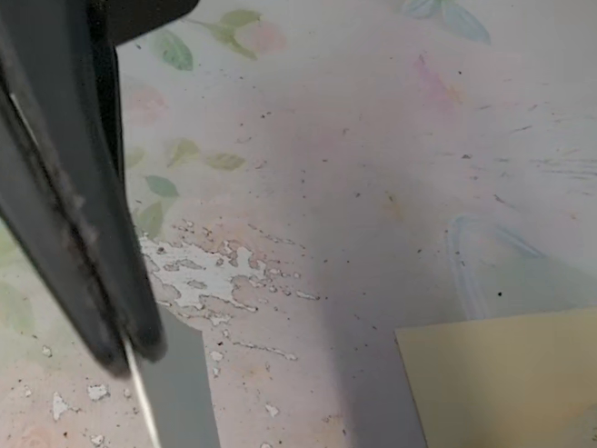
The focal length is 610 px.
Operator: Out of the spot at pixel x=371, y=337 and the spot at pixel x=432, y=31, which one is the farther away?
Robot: the spot at pixel x=432, y=31
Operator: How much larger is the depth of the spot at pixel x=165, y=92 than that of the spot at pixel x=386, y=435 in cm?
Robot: 11.4 cm
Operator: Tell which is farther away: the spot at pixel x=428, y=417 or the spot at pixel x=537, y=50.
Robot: the spot at pixel x=537, y=50
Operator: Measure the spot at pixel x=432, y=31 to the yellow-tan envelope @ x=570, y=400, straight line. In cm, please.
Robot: 33.4 cm
